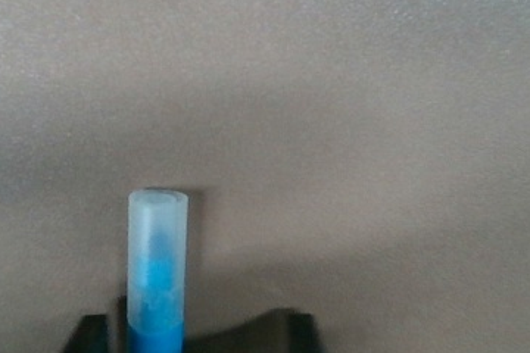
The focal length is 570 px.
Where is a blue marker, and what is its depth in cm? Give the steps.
Position in the image: (155, 346)
Edge pixels: (127, 337), (183, 338)
Size in the image = √((183 - 127)² + (338 - 337)²) = 56 px
Physical size ≈ 1.5 cm
Depth = focal length × physical size / size in the image = 570 × 1.5 / 56 = 15.3 cm
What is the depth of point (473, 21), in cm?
14.2
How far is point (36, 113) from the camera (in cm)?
15.1
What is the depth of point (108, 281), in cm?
15.9
